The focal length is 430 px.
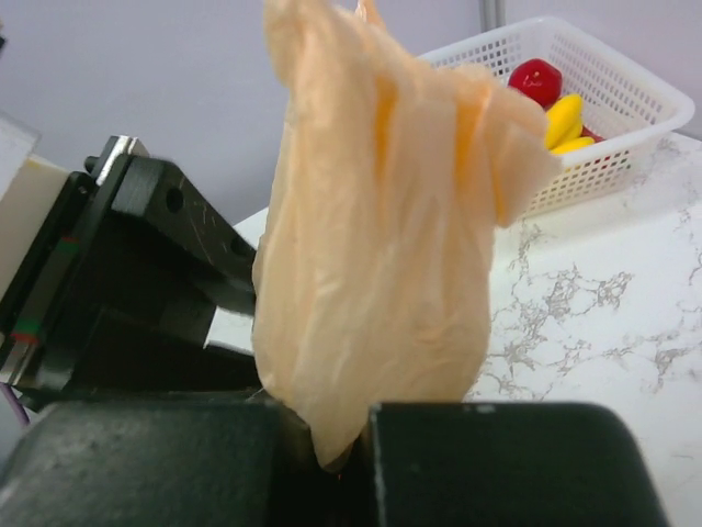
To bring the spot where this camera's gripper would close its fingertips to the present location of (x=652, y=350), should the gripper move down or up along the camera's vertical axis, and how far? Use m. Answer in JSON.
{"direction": "down", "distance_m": 0.055}

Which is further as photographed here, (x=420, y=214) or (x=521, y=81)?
(x=521, y=81)

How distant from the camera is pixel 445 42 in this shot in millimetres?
756

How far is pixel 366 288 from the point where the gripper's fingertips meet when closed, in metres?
0.07

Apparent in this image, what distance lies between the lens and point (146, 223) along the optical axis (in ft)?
0.40

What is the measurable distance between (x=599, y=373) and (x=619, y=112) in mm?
331

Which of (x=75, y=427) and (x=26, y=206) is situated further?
(x=26, y=206)

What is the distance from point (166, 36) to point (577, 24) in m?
0.58

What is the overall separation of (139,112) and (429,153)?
0.65 meters

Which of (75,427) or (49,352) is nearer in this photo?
(75,427)

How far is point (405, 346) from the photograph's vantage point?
0.256 feet

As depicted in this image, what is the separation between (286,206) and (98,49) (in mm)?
619

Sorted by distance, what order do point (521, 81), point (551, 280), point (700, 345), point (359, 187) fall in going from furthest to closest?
point (521, 81) > point (551, 280) > point (700, 345) > point (359, 187)

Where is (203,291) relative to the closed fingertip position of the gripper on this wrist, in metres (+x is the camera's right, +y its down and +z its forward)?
(-0.050, -0.011, 0.002)

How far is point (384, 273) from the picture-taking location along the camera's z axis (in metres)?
0.08

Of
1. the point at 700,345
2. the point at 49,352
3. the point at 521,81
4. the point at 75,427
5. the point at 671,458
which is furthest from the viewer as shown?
the point at 521,81

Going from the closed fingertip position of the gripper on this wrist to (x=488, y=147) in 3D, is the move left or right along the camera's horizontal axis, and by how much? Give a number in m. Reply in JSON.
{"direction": "right", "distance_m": 0.030}

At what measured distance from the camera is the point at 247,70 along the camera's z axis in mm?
642

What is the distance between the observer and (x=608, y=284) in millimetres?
430

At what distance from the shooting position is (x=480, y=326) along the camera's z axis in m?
0.09

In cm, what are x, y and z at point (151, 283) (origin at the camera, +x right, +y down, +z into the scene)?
(-6.1, 0.6, 13.2)

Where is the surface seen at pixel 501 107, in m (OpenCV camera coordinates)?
(0.031, -0.032, 0.087)

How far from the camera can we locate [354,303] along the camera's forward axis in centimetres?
7.6

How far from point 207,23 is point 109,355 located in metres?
0.60

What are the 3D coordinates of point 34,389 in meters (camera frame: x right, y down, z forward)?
(-0.082, 0.032, 0.110)

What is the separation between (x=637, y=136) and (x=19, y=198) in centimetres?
48.8

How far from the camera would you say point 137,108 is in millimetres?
608
